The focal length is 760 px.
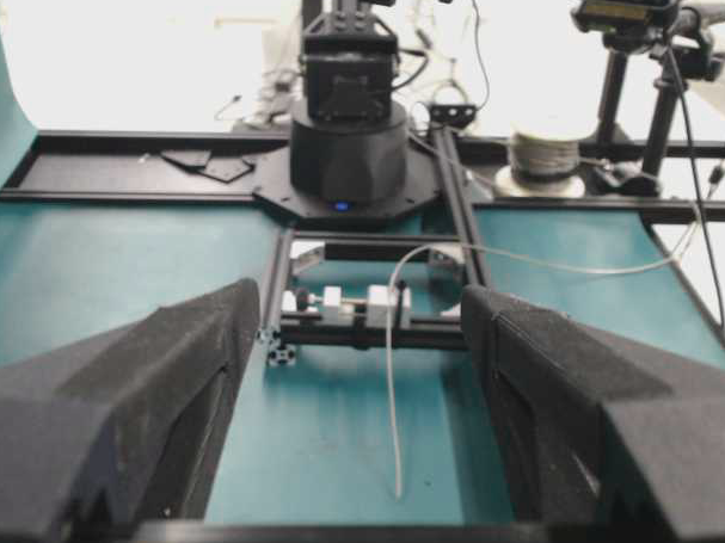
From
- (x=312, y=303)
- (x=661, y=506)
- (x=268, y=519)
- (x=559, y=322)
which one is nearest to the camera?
(x=661, y=506)

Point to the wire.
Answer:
(389, 382)

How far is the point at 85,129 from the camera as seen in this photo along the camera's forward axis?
3.197ft

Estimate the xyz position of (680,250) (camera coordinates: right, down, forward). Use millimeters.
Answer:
(316, -21, 763)

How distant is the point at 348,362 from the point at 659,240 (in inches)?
14.70

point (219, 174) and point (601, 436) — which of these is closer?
point (601, 436)

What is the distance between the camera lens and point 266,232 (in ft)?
2.48

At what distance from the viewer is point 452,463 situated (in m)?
0.51

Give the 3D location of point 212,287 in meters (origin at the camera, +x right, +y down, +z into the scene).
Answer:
(-0.133, 0.014, 0.669)

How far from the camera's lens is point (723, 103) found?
3.624 ft

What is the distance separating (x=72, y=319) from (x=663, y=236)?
0.58 m

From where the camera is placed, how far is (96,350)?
10.9cm

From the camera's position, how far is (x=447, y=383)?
573 millimetres

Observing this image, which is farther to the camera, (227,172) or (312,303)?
(227,172)

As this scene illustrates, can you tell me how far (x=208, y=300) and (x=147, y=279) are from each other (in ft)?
1.82

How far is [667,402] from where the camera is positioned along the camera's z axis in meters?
0.09

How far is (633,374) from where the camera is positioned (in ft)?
0.34

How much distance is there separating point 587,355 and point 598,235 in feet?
2.29
